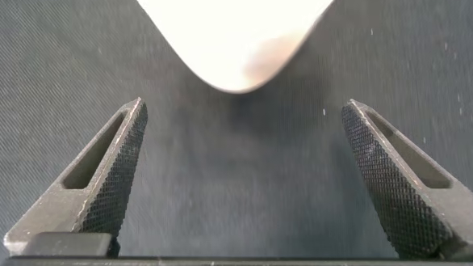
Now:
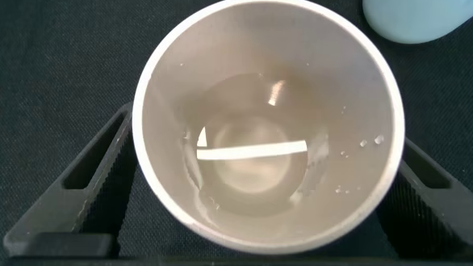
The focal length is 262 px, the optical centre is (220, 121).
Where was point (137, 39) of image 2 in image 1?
out of view
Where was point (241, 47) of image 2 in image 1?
out of view
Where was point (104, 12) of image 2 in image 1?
out of view
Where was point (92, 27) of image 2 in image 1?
out of view
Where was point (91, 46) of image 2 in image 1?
out of view
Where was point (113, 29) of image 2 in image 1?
out of view
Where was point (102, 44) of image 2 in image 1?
out of view
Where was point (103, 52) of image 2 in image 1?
out of view
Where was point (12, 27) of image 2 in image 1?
out of view
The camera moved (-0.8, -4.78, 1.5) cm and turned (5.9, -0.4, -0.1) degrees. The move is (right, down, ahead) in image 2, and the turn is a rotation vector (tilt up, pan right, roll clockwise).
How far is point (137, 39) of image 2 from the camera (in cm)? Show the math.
Match in image 1: out of view, so can't triangulate
Depth by eye ≈ 20.5 cm
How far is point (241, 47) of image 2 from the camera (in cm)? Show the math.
Match in image 1: out of view, so can't triangulate
Depth by eye ≈ 10.3 cm
